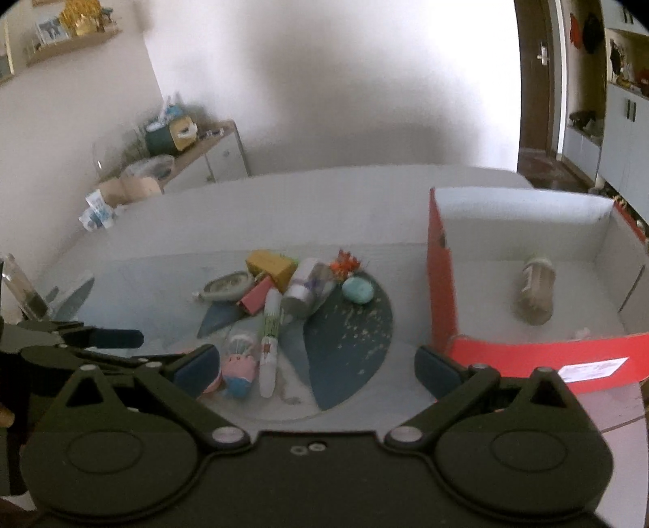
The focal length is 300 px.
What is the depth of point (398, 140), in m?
1.09
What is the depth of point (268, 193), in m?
0.62
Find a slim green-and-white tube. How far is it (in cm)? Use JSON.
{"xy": [271, 325], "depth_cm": 32.2}
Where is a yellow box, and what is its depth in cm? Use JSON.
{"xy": [271, 264], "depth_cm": 36.5}
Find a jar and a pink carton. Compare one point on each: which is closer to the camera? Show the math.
Jar: at (533, 295), depth ≈ 24.8 cm
Pink carton: at (256, 300), depth ≈ 34.6 cm
Compare the depths: 24.8 < 34.6
Answer: jar
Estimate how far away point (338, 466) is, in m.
0.05
